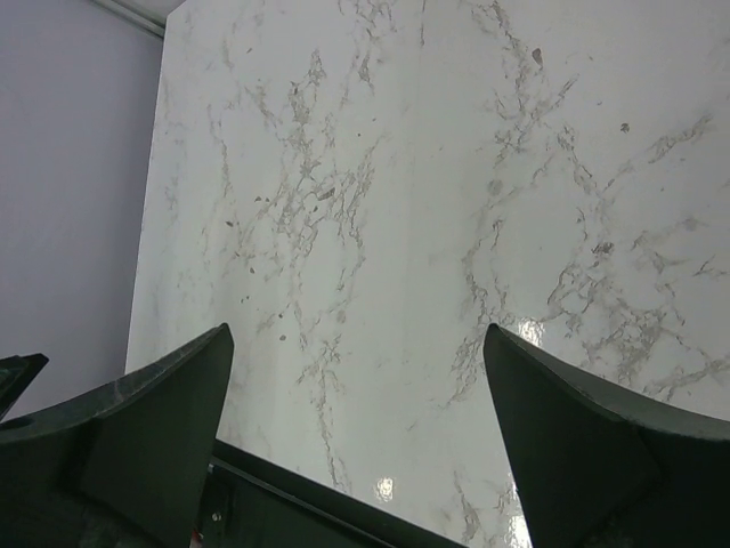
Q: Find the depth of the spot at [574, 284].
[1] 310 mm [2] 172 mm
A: [1] 310 mm
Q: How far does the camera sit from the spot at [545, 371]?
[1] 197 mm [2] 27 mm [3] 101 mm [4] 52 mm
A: [3] 101 mm
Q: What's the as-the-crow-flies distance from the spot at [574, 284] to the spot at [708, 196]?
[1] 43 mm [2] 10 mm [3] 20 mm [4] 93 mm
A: [4] 93 mm
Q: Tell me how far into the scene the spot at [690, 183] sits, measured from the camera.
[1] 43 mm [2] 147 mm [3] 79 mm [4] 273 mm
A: [4] 273 mm
